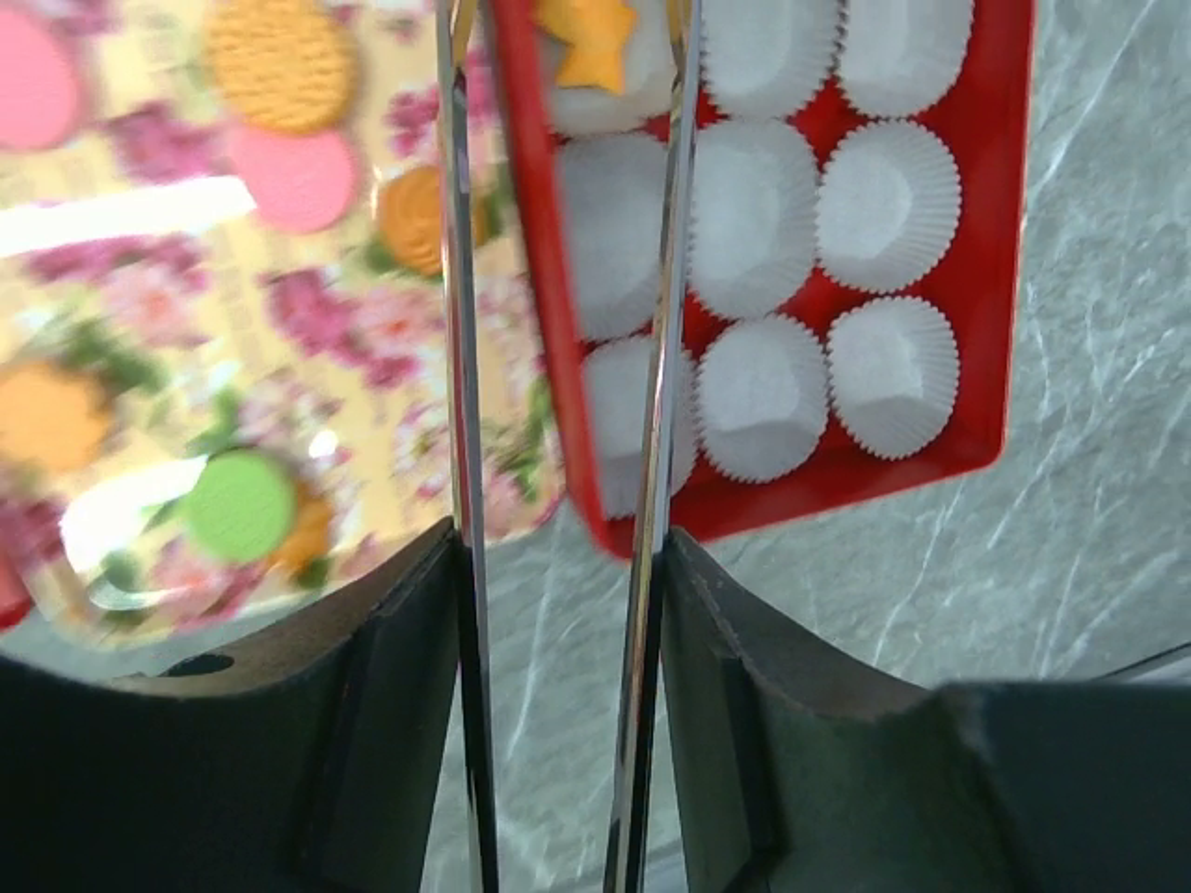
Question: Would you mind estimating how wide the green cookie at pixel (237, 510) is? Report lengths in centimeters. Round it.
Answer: It measures about 4cm.

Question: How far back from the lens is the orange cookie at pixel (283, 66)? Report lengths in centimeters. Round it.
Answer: About 25cm from the camera.

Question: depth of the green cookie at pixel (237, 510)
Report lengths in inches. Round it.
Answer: About 11in.

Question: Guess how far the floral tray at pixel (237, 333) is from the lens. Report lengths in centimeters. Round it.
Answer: Somewhere near 29cm.

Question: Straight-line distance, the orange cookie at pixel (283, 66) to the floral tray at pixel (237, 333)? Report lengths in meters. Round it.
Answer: It comes to 0.10m.

